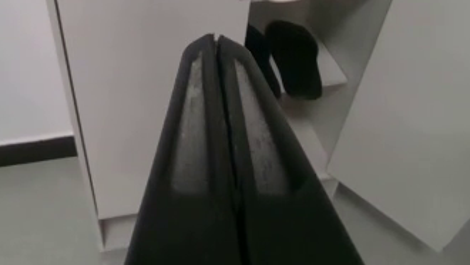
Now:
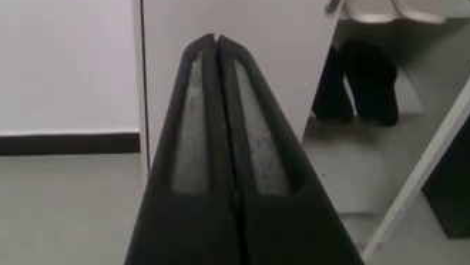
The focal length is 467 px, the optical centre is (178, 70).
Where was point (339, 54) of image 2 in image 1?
[264, 36]
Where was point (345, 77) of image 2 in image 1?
[271, 57]
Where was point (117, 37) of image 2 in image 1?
[44, 41]
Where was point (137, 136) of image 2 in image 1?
[72, 139]
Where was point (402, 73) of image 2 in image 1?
[323, 47]
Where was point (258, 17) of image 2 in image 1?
[174, 6]
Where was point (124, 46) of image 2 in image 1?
[53, 49]
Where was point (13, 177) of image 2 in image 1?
out of view
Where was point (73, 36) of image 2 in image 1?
out of view
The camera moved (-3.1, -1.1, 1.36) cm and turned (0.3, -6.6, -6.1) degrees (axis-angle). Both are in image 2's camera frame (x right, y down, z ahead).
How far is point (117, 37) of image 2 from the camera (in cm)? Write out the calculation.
In image 1: (44, 41)
Lens distortion: small
With the camera's turn undone = (44, 41) rotated by (-0.3, 6.6, 6.1) degrees = (104, 33)
Disparity in x = 104 - 117 = -13 px
Pixels from centre = 104 - 178 = -74 px
Depth = (focal length × move right - pixels from centre × move ahead) / disparity = (467 × (-3.1) - (-74) × 1.36) / (-13) = (-1447.7 - (-100.64)) / (-13) = -1347.06 / (-13) = 103.6 cm
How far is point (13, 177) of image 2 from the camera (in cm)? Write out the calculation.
In image 1: out of view, so can't triangulate
Depth ≈ 124.0 cm
